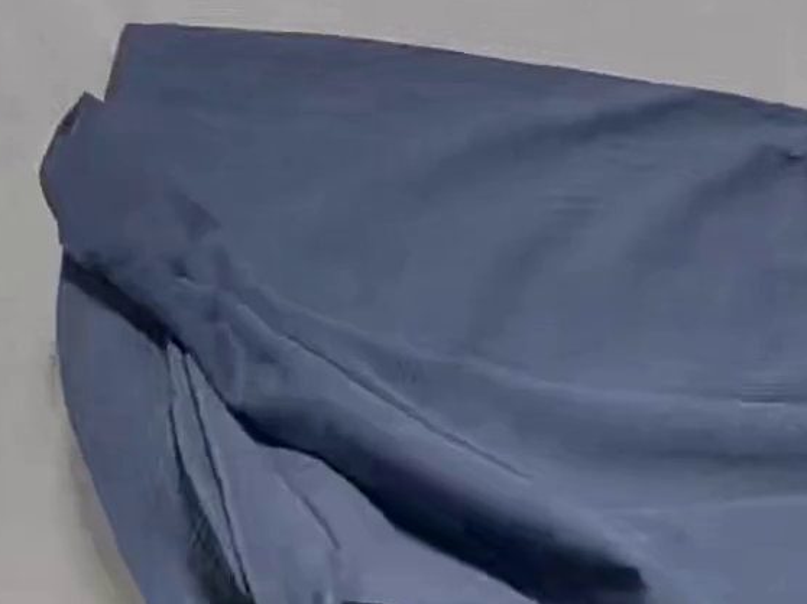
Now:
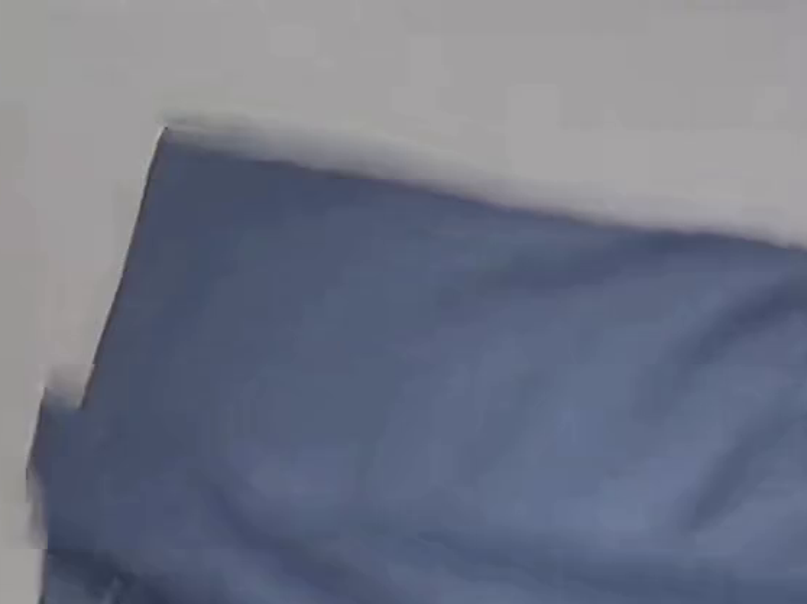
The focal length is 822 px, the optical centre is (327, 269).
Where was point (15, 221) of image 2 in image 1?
out of view
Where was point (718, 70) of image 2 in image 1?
[748, 71]
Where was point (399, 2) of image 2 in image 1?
[330, 6]
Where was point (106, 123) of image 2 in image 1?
out of view
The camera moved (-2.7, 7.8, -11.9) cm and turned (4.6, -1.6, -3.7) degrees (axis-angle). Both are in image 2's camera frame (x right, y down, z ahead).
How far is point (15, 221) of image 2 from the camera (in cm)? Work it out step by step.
Match in image 1: out of view, so can't triangulate
Depth ≈ 30.5 cm
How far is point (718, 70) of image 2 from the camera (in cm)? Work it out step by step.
Match in image 1: (748, 71)
Lens distortion: too large to triangulate
Depth ≈ 51.1 cm
